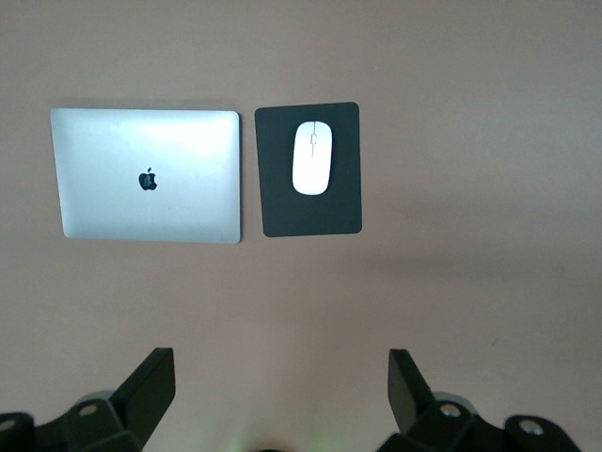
If I want the jaws centered on the mouse vertically in the wrist view, how far up or down do I go? [cm]
up: 14.3

What direction, left or right, puts the gripper in line with the mouse?
right

What forward distance along the gripper's axis separates the fingertips from the mouse? [cm] Number only.
42.0

